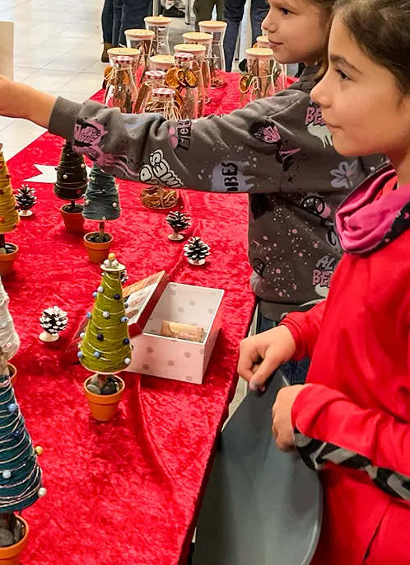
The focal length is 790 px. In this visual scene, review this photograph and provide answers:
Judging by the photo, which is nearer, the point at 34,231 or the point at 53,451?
the point at 53,451

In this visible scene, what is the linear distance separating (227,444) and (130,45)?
77.2 inches

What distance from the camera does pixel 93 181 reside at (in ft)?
5.85

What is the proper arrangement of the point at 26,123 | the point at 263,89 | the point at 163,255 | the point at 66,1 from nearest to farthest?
the point at 163,255, the point at 263,89, the point at 26,123, the point at 66,1

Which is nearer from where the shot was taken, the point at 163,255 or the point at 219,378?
the point at 219,378

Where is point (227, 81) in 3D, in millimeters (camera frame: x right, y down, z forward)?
(97, -857, 3320)

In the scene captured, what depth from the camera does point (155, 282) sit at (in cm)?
154

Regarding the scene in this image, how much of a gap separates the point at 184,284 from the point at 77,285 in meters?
0.25

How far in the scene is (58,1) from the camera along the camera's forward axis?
9.24 meters

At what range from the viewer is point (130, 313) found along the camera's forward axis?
1439mm

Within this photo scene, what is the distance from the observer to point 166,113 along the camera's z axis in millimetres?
2216

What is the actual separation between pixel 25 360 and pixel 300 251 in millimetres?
591

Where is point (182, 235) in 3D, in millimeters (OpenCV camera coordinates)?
(-58, -120, 2003)

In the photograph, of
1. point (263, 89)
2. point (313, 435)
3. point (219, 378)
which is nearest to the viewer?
point (313, 435)

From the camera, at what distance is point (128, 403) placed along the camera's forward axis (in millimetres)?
1358

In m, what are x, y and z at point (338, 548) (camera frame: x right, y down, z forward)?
(0.17, 0.35, 1.06)

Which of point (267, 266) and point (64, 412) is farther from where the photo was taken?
point (267, 266)

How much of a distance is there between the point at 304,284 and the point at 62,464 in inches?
26.6

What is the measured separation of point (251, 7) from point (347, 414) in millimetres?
5308

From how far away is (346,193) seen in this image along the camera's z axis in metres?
1.52

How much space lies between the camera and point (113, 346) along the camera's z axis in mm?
1267

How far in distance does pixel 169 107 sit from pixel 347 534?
57.8 inches

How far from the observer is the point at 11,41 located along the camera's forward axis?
1.62m
